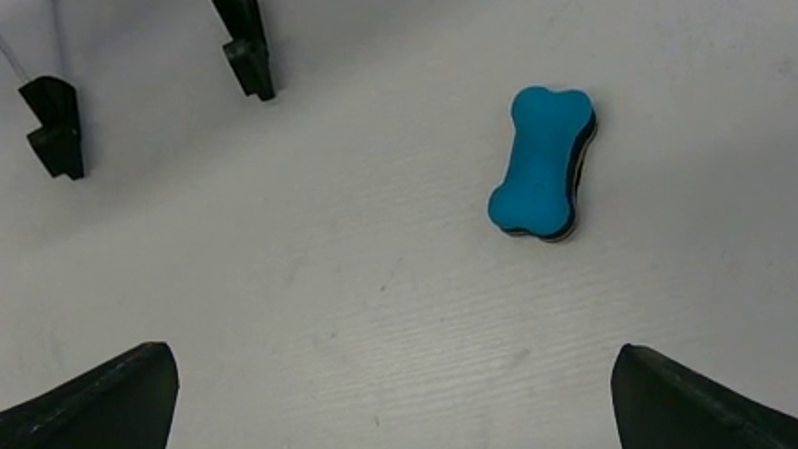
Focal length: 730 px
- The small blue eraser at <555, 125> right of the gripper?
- Yes.
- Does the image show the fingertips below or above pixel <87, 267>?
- Below.
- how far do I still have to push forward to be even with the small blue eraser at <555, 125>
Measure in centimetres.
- 18.7 centimetres.
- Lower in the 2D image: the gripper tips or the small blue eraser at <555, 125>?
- The gripper tips.
